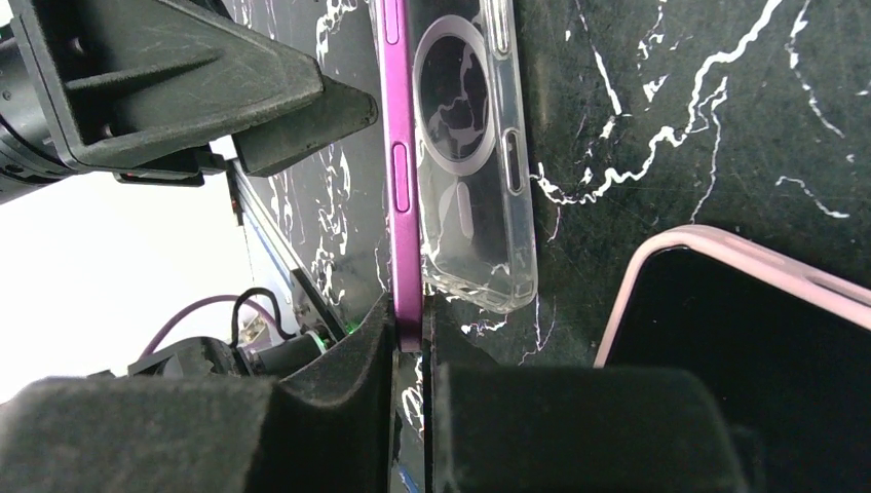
Which horizontal side of the robot's hand does the case near column 469, row 134 occupy in the photo?
Answer:
right
With a forward move of 4 cm, do the fingertips end up beyond where they'd be level with the purple phone near column 398, row 110?
Answer:
yes
